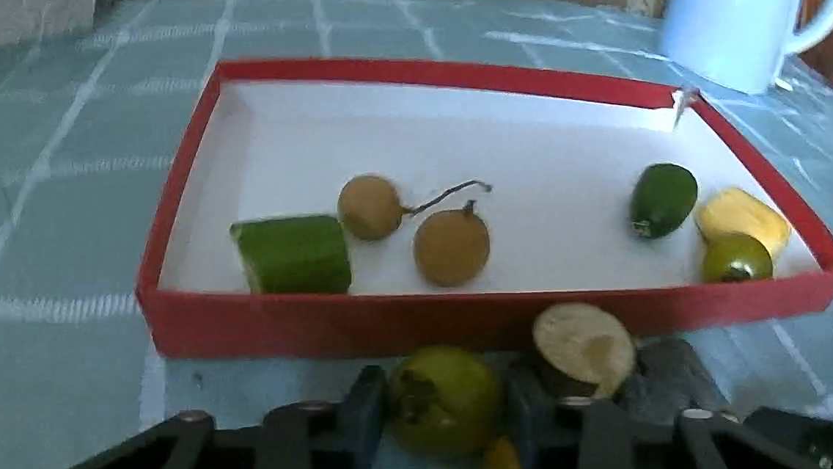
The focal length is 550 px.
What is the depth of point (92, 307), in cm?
18.0
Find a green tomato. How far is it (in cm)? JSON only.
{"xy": [443, 393], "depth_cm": 14.0}
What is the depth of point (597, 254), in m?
0.250
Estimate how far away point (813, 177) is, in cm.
38.5
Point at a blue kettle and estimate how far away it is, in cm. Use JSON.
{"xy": [732, 9], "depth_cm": 49.5}
